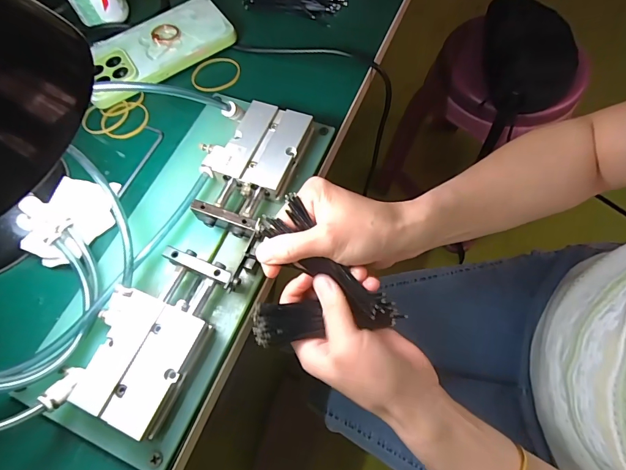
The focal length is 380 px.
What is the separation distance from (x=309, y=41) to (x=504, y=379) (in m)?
0.468

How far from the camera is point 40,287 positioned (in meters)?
0.288

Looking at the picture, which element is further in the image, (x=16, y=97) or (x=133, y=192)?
(x=133, y=192)

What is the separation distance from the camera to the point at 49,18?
0.159 metres

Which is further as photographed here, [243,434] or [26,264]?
[243,434]

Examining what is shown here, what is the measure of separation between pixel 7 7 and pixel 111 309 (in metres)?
0.174

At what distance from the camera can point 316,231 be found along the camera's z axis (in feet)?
0.837

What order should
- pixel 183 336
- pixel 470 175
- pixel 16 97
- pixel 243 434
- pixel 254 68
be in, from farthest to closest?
pixel 243 434 → pixel 254 68 → pixel 470 175 → pixel 183 336 → pixel 16 97

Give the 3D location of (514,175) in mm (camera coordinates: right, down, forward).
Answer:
(160, -47, 299)

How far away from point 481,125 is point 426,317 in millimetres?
442

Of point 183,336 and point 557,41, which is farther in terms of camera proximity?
point 557,41

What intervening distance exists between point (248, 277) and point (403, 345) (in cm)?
12.0

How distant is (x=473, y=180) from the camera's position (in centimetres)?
29.7

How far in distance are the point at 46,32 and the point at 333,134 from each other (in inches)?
8.28

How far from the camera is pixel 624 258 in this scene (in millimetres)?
365

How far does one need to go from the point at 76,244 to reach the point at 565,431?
1.425ft

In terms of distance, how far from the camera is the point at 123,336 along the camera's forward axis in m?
0.244

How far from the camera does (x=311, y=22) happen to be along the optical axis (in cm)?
39.6

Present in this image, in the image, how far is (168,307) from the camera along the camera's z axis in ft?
0.817

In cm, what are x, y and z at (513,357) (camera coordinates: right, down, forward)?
(25.3, 15.4, 47.6)

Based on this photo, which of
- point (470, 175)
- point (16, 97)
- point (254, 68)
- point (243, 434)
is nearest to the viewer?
point (16, 97)

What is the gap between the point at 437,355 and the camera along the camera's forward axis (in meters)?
0.513

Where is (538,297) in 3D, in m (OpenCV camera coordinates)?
(0.273, 0.075, 0.455)
